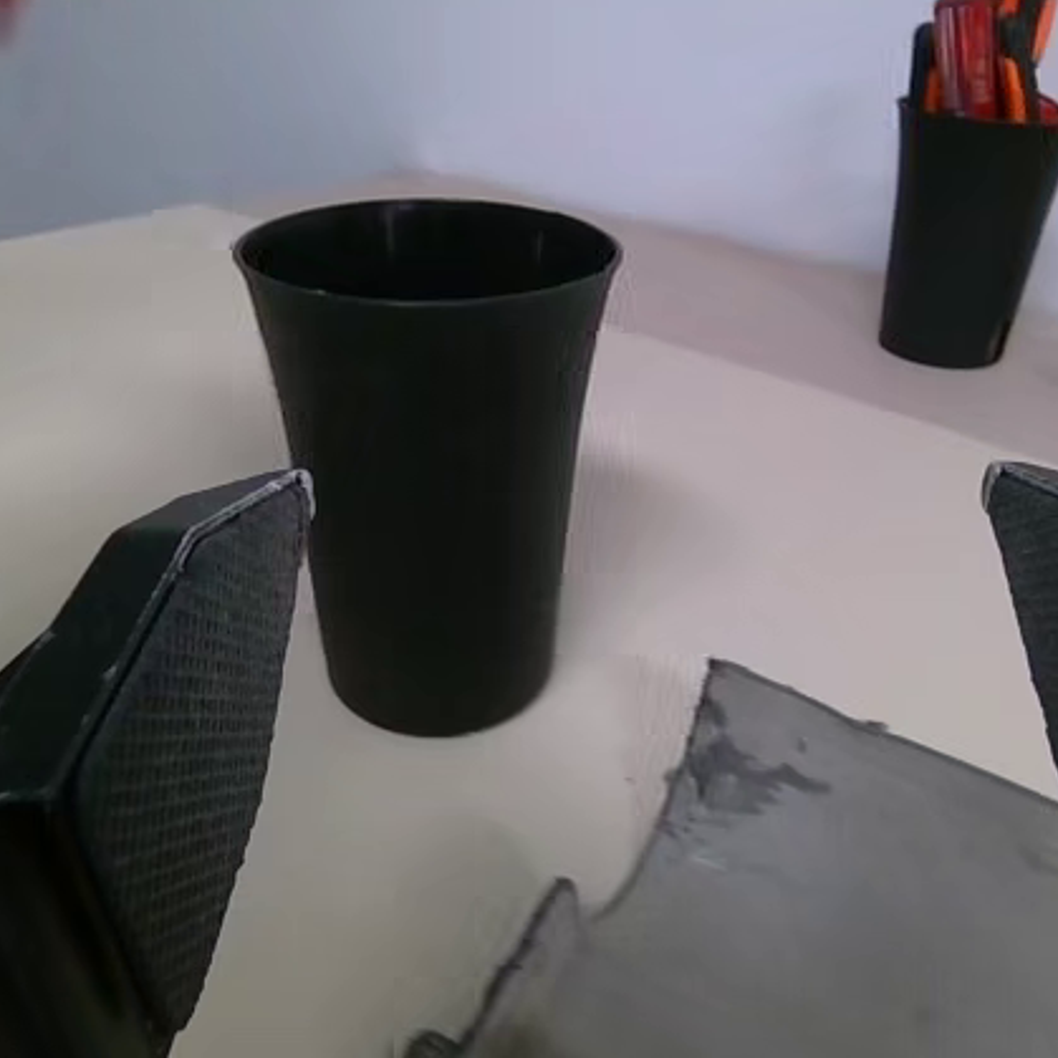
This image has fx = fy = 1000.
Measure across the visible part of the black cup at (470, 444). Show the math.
Real size ≈ 12.8 cm
Opposite edges: (416, 200), (528, 703)
Size in pixels = √((528 - 416)² + (703 - 200)²) = 515 px
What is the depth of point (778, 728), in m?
0.244
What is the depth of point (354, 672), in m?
0.242
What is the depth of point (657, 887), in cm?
20.2
